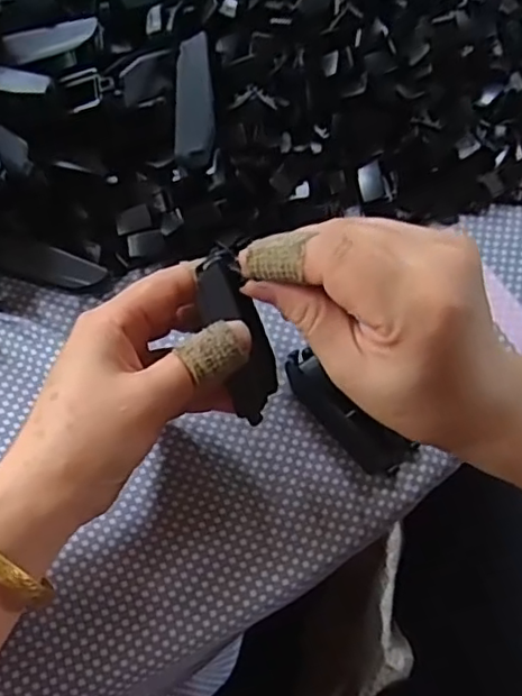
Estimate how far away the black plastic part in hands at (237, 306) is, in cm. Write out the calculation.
Edge pixels: (202, 261), (262, 421)
Physical span ≈ 7.2 cm
Apparent span = sqrt((262 - 202)^2 + (421 - 261)^2) = 171 px
Focal length ≈ 670 px
Distance from the camera = focal length * physical span / apparent span = 670 * 7.2 / 171 = 28.2 cm
